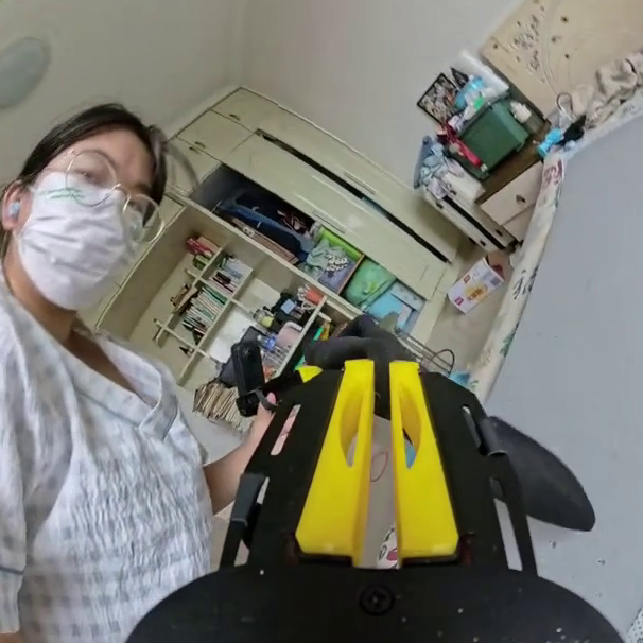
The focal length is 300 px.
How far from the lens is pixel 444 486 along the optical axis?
2.38 inches

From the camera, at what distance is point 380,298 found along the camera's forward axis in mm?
2298

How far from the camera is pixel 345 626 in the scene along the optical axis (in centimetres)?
3.3

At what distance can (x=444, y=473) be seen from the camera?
0.064m

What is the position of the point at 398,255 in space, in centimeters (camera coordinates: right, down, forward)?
(58.5, -53.0, 228.1)

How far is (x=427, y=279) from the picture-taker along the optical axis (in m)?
2.275

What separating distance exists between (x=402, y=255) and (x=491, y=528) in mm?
2384

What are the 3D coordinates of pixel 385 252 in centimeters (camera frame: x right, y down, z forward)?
(48.2, -54.8, 227.6)

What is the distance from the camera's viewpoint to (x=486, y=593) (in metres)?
0.032

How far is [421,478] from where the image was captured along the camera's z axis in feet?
0.210

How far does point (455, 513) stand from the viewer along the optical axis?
0.054 m

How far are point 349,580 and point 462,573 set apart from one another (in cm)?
2.1

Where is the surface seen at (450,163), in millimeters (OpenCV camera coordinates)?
(722, -978, 1581)

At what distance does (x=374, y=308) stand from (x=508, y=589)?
229.9 cm

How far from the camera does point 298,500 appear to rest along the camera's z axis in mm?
64

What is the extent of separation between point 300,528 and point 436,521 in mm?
31
